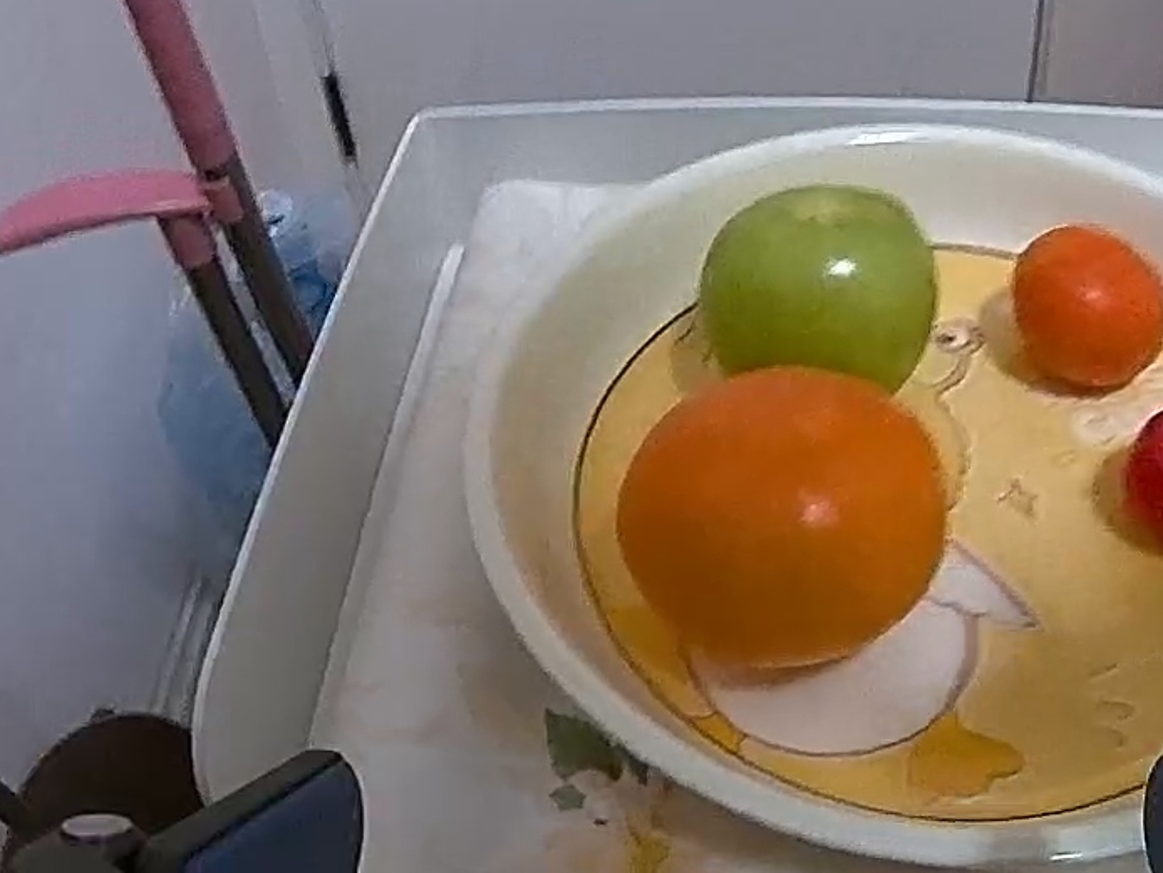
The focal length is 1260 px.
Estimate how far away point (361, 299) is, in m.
0.279
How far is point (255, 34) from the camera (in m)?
1.193
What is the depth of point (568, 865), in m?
0.220
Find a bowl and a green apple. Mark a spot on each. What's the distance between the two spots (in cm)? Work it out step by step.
Bowl: at (1004, 721), depth ≈ 23.6 cm
Green apple: at (818, 275), depth ≈ 25.3 cm
Difference in the image plane ≈ 9.5 cm
Depth difference = 25.3 - 23.6 = 1.7 cm
Distance = sqrt(difference in the image plane^2 + depth difference^2) = sqrt(9.5^2 + 1.7^2) = 9.7 cm
